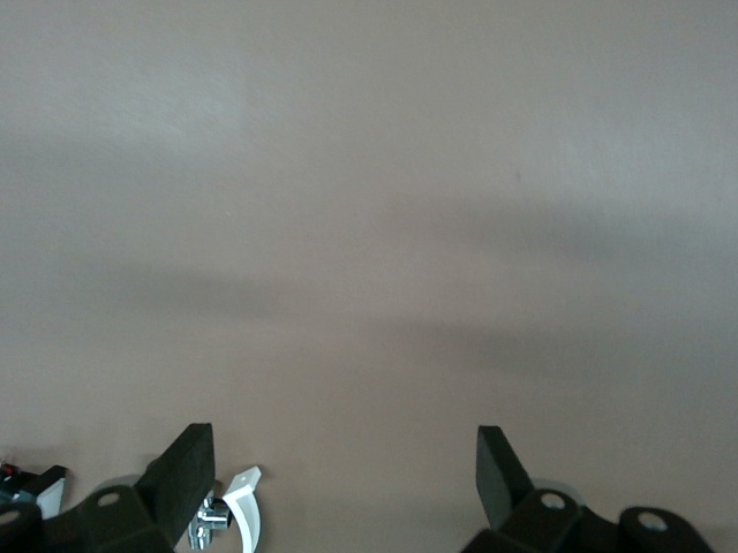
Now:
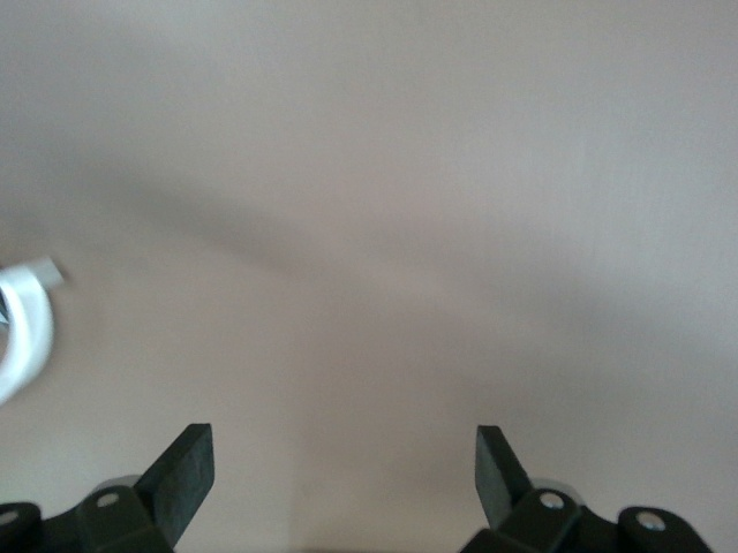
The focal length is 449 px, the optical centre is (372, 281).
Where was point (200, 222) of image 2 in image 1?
[367, 400]
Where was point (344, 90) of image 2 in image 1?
[467, 260]
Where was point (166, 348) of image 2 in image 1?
[359, 510]
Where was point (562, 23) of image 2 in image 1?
[648, 146]
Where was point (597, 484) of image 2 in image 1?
out of view
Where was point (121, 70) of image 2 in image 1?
[280, 299]
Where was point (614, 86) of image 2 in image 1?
[714, 181]
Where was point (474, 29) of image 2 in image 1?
[569, 176]
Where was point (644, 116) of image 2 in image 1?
out of view
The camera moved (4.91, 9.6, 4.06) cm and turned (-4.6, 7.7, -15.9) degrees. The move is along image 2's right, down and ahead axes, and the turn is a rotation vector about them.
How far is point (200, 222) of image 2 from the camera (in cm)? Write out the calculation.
Match in image 1: (367, 400)
Lens distortion: small
Corrected for the turn = (367, 400) rotated by (4.6, -7.7, 15.9) degrees = (280, 350)
Shift in y = 350 - 222 = 128 px
Pixels from centre = 350 - 281 = 69 px
Depth = (focal length * move down - pixels from centre * move ahead) / shift = (449 * 9.6 - 69 * 4.06) / 128 = (4310.4 - 280.14) / 128 = 4030.26 / 128 = 31.5 cm
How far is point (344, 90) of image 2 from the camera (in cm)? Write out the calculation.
Match in image 1: (467, 260)
Lens distortion: small
Corrected for the turn = (467, 260) rotated by (4.6, -7.7, 15.9) degrees = (413, 243)
Shift in y = 243 - 90 = 153 px
Pixels from centre = 243 - 281 = -38 px
Depth = (focal length * move down - pixels from centre * move ahead) / shift = (449 * 9.6 - (-38) * 4.06) / 153 = (4310.4 - (-154.28)) / 153 = 4464.68 / 153 = 29.2 cm
